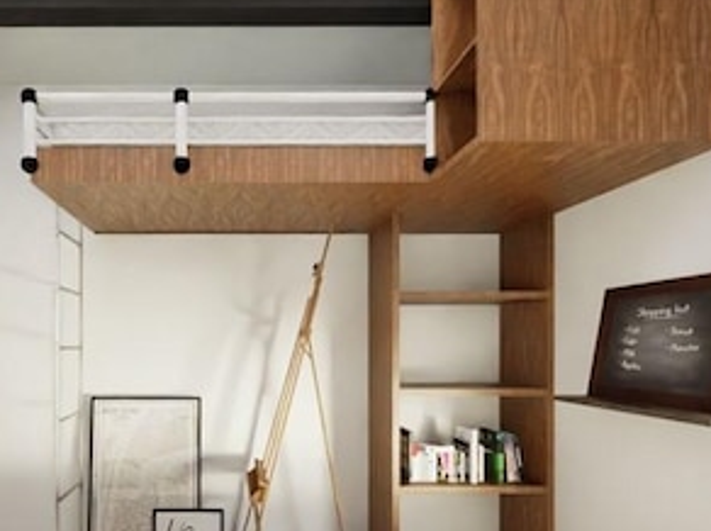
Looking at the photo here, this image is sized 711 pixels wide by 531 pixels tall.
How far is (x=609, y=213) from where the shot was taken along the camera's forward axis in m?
3.27

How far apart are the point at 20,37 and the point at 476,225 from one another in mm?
2633

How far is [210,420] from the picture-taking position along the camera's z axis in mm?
4301

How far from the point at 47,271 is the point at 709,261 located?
3.27 meters

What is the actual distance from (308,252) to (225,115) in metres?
1.56

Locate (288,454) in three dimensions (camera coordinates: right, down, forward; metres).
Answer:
(-0.42, 1.11, 4.35)

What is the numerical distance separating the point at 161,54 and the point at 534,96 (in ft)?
7.36

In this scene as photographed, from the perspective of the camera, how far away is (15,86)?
4074 millimetres

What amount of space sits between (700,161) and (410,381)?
2.19m

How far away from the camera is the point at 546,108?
2.39 meters

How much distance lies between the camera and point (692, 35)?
2.50 m

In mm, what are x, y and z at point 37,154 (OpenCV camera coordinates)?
(-1208, -421, 2638)

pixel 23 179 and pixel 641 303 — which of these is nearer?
pixel 641 303

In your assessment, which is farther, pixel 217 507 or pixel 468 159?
pixel 217 507

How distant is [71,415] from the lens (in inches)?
162

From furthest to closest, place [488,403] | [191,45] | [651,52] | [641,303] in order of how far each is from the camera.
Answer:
[488,403] → [191,45] → [641,303] → [651,52]

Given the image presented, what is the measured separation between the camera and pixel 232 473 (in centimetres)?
431

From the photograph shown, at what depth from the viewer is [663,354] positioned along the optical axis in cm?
281

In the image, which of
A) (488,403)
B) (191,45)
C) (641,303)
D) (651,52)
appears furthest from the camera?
(488,403)

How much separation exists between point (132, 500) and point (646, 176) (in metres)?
3.14

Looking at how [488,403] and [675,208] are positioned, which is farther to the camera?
[488,403]

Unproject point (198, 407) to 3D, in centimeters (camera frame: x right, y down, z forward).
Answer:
(-94, 84, 425)

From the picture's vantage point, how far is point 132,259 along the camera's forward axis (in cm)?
426
